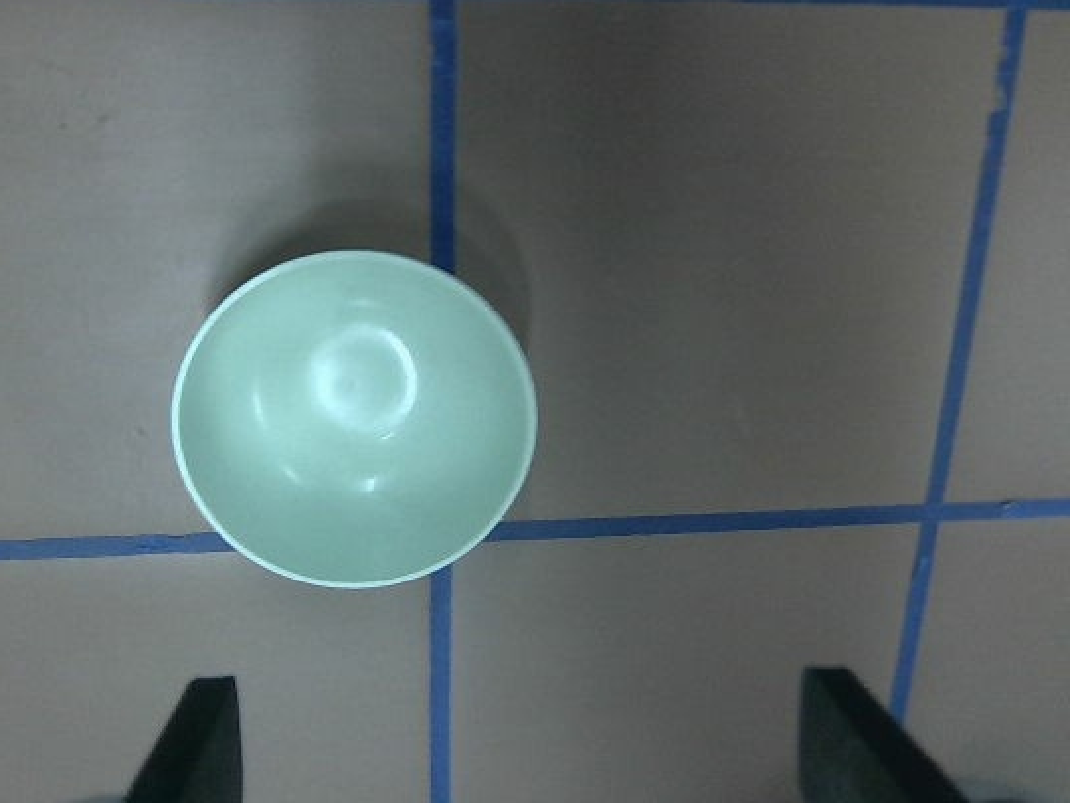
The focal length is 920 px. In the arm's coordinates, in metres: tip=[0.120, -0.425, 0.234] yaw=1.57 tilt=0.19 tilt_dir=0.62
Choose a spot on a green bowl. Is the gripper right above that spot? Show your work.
Green bowl: pixel (355, 414)
Going straight down, the gripper lands at: (413, 355)
Gap right in the picture ≈ -0.025 m
Gap up in the picture ≈ -0.025 m
Picture right, in the arm's axes = (cos(yaw), sin(yaw)) = (cos(1.57), sin(1.57)) = (0.001, 1.000)
Picture up, in the arm's axes = (-sin(yaw), cos(yaw)) = (-1.000, 0.001)
Move = gap right * picture right + gap up * picture up = -0.025 * (0.001, 1.000) + (-0.025) * (-1.000, 0.001) = (0.025, -0.025) m
New position = tip + move = (0.120, -0.425) + (0.025, -0.025) = (0.145, -0.450) m
Length of the move = sqrt(0.025^2 + (-0.025)^2) = 0.035 m
Lined up (within 0.02 m)? 0.035 >= 0.02, so no
